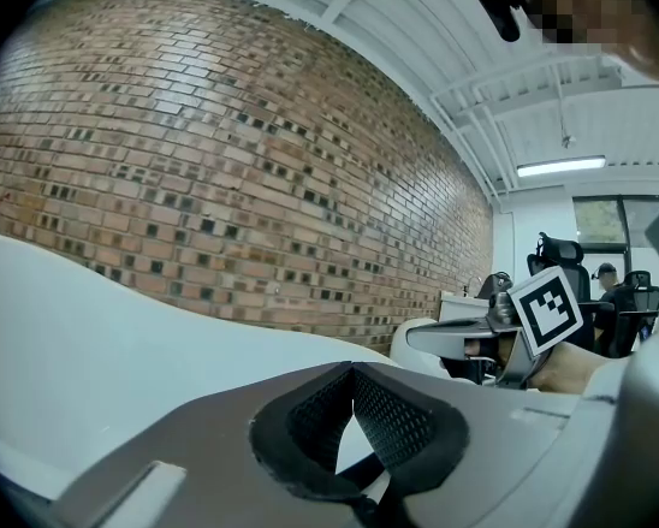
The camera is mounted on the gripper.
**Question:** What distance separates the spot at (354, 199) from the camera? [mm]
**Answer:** 888 mm

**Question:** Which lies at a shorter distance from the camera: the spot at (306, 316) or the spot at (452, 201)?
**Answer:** The spot at (306, 316)

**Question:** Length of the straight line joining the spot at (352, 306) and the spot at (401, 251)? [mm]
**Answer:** 471 mm

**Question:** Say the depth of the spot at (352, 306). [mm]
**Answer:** 903 mm

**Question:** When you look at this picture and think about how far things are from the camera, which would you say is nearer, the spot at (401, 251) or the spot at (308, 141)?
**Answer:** The spot at (308, 141)

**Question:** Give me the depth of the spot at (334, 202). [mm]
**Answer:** 832 mm

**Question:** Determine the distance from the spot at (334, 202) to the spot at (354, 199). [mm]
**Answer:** 121 mm

